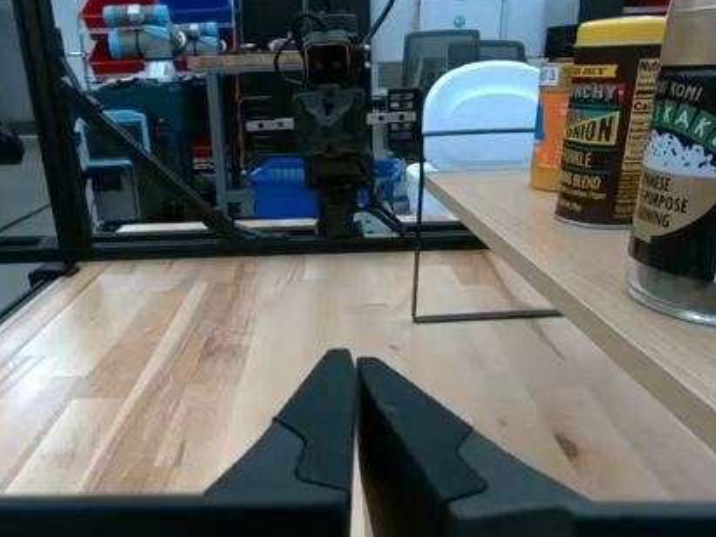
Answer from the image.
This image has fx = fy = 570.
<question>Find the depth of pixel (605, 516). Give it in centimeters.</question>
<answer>Approximately 3.6 cm.</answer>
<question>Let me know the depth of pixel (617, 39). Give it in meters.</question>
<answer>Approximately 0.299 m.</answer>
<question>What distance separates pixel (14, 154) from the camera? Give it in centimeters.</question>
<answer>Approximately 96.9 cm.</answer>
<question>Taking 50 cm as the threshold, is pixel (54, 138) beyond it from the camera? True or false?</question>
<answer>True.</answer>
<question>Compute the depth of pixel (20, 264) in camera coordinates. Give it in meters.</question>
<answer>Approximately 0.757 m.</answer>
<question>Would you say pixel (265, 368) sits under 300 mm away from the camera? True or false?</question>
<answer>False.</answer>
